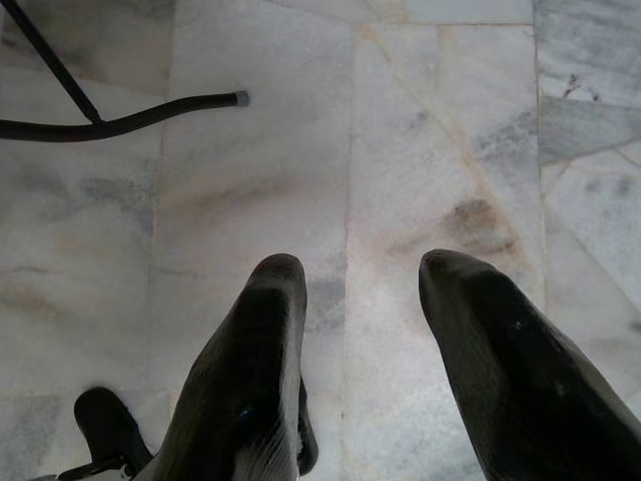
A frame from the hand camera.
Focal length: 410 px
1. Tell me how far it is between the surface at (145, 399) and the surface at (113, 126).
44.4 centimetres
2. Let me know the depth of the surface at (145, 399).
62.6 centimetres
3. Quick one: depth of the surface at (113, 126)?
67.2 centimetres
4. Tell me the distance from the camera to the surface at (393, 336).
64.3 centimetres
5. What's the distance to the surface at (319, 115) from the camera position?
70.1 centimetres
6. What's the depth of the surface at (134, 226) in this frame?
66.5 centimetres
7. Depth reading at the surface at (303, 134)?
69.5 centimetres
